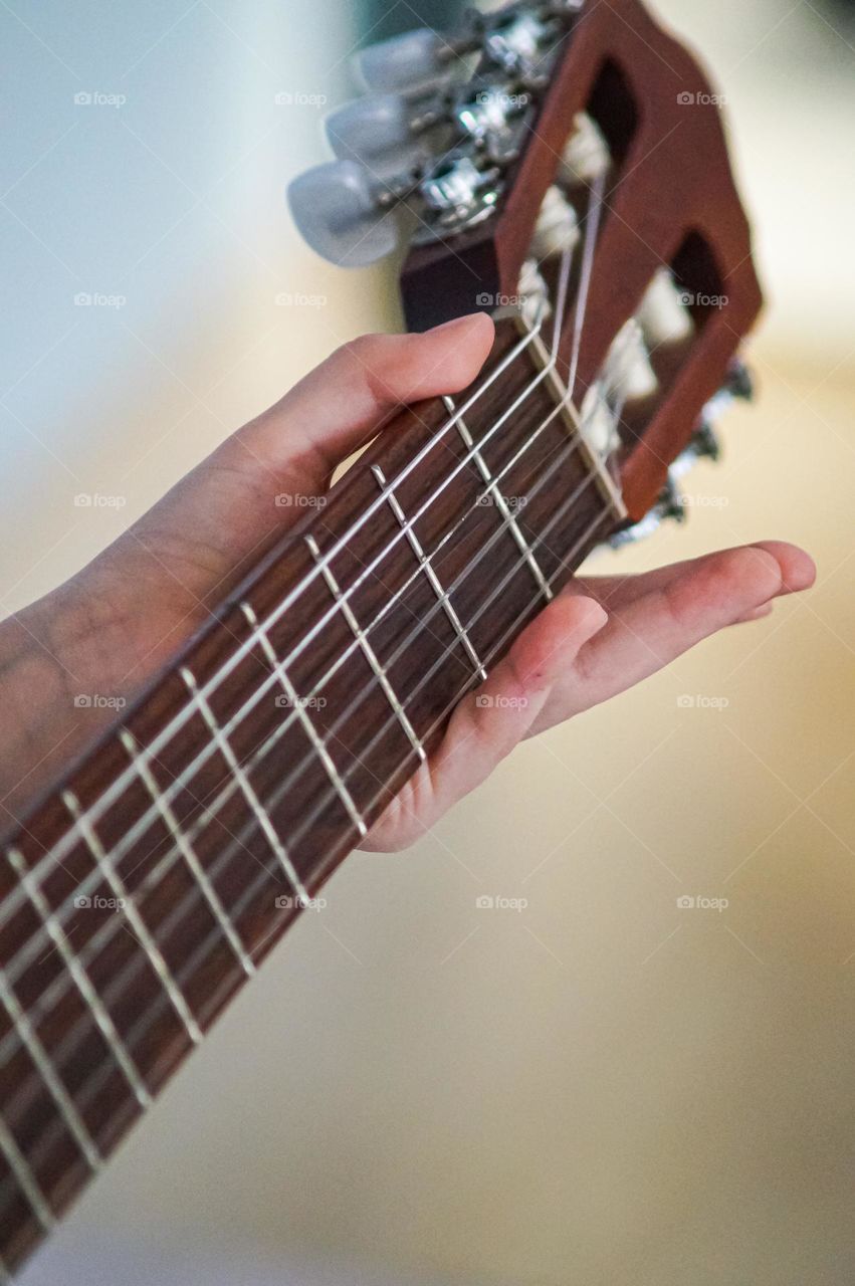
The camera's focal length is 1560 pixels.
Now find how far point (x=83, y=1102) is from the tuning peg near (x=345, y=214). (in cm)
17.3cm
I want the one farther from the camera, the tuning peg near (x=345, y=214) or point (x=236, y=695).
the tuning peg near (x=345, y=214)
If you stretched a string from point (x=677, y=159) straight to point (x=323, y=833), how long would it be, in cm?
16.0cm
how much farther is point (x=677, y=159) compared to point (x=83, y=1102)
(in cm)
10.1cm
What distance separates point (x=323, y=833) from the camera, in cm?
24.3cm
